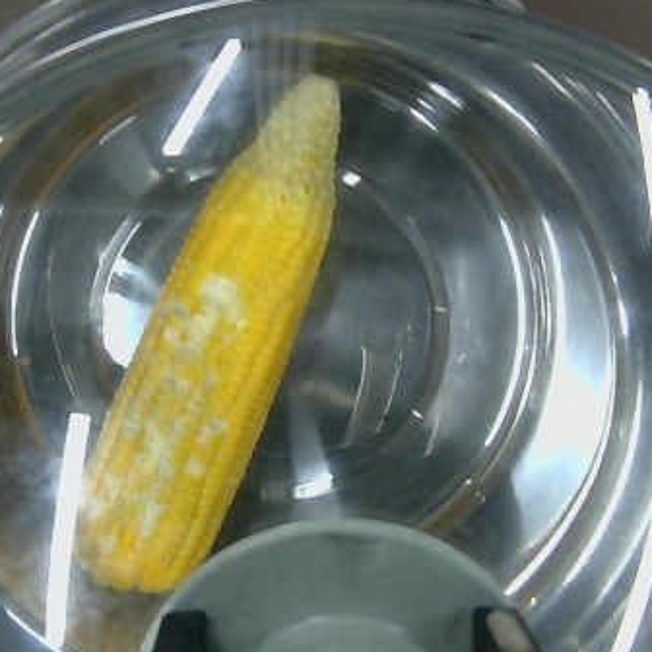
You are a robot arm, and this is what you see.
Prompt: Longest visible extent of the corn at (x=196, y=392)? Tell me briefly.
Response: 173 mm or so.

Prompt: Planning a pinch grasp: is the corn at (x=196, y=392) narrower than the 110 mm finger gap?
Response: yes

